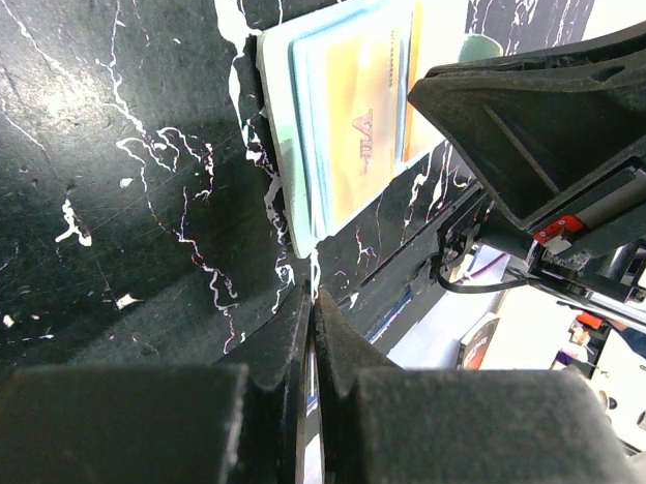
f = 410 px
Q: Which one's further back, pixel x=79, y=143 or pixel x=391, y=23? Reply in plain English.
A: Pixel x=391, y=23 lies farther out.
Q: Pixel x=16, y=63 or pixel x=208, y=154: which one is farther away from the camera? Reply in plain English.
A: Pixel x=208, y=154 is further.
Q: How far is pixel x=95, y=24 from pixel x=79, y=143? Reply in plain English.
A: ~3 centimeters
